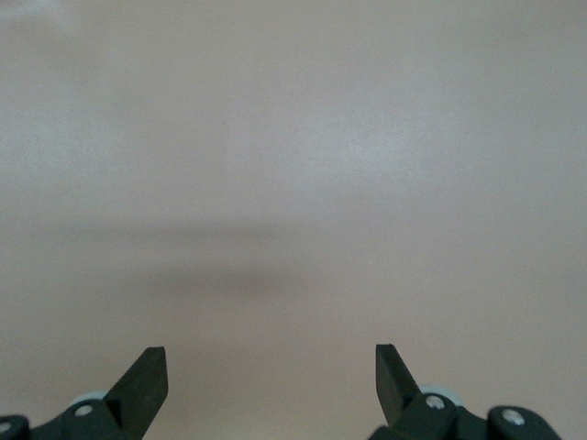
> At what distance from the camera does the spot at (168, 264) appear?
~0.638 metres
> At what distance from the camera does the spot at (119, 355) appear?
~0.657 metres
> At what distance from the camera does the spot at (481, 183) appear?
~0.606 metres
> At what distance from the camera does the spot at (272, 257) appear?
~0.631 metres
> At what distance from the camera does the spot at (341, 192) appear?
~0.615 metres
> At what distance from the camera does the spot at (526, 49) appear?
~0.579 metres
